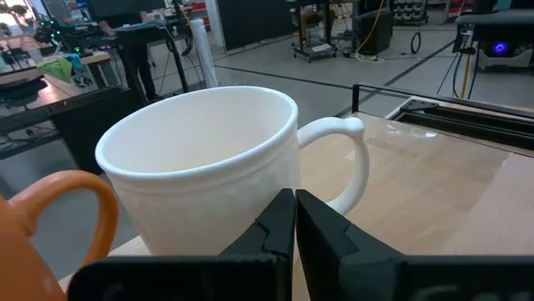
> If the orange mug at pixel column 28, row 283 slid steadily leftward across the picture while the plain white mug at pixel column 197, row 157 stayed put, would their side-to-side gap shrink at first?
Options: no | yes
no
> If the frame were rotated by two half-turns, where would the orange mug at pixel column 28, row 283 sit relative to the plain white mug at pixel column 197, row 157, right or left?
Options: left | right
left
